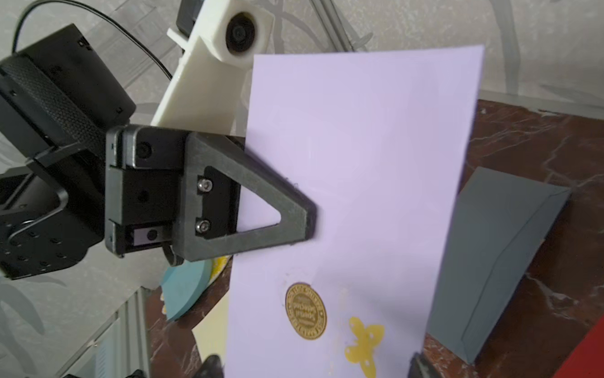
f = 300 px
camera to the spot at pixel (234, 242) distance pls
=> That's 6.2 in.
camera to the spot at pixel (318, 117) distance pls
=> That's 5.2 in.
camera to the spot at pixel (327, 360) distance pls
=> That's 5.4 in.
